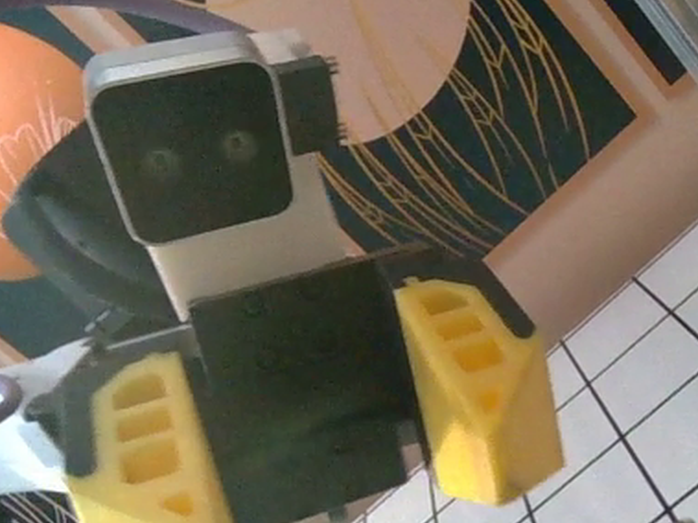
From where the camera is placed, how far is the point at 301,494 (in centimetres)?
20.5

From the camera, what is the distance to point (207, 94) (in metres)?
0.17

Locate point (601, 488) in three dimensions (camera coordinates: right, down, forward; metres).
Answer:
(0.196, 0.176, 0.534)

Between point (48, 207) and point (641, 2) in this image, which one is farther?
point (641, 2)

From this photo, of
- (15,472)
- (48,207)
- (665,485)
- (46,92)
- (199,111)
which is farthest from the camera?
(46,92)

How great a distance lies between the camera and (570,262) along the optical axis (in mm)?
791

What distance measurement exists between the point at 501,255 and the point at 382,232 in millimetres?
134

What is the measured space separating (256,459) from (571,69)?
2.116ft

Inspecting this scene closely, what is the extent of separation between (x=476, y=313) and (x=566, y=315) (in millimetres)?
673

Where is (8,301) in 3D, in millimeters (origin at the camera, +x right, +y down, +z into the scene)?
(-362, 45, 828)

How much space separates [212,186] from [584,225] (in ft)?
2.17

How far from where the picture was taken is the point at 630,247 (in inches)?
30.83

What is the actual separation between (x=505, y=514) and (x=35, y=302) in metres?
0.55

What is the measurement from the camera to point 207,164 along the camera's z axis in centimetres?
18.3

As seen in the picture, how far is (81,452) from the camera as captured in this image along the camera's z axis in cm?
14.9

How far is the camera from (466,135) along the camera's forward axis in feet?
2.50

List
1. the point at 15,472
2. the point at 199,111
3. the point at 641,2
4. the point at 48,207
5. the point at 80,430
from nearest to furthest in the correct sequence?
the point at 80,430 < the point at 199,111 < the point at 48,207 < the point at 15,472 < the point at 641,2

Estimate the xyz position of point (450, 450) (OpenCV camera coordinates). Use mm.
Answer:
(24, 45, 168)

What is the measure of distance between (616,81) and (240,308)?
65.3 centimetres

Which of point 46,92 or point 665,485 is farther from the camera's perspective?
point 46,92

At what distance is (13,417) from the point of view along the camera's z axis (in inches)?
13.33

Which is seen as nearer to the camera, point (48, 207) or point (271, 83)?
point (271, 83)

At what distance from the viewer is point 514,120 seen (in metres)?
0.76
